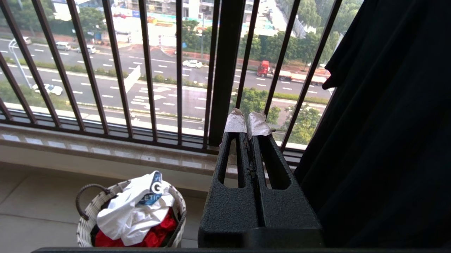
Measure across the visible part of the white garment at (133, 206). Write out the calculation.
Physical size ≈ 17.5 cm
Edge pixels: (120, 193), (154, 226)
Apparent size = √((154 − 120)² + (226 − 193)²) = 47 px
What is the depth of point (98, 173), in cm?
125.5
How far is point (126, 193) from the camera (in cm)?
83.9
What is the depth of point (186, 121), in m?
1.18
